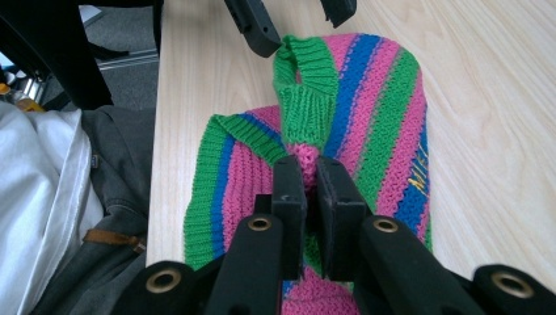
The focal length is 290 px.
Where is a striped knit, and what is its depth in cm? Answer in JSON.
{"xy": [348, 114], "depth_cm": 16.4}
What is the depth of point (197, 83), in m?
0.25
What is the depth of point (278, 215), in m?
0.08
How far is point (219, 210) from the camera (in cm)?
17.3
